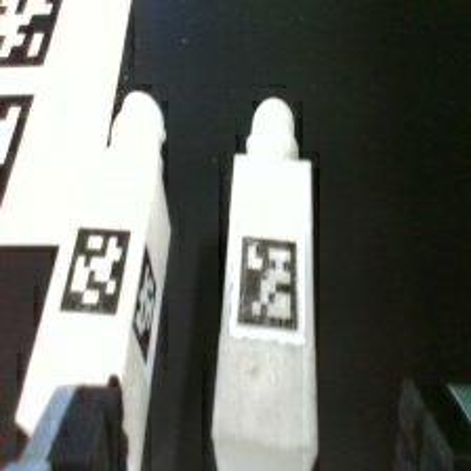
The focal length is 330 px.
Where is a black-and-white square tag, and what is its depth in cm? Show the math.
Position in the image: (99, 259)
Edges: (70, 266), (122, 276)
Span in the image = sqrt((122 - 70)^2 + (276 - 266)^2) = 53 px
Real span: about 1.8 cm
Distance from the camera = focal length * real span / span in the image = 330 * 1.8 / 53 = 11.2 cm
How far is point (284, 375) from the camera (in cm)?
9.9
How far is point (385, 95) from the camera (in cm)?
18.4
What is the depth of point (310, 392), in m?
0.10
